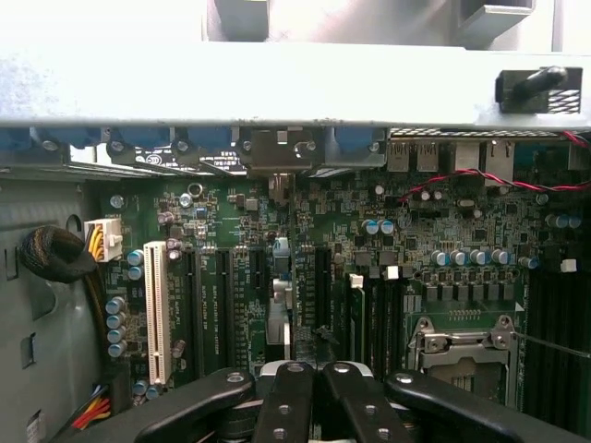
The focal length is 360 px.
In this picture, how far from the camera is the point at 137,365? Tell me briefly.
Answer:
About 228mm from the camera.
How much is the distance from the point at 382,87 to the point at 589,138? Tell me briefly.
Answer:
Somewhere around 181mm.
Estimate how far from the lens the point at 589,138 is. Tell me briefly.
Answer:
Looks like 191mm.
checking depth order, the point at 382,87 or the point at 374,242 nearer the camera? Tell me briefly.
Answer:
I'd say the point at 382,87.
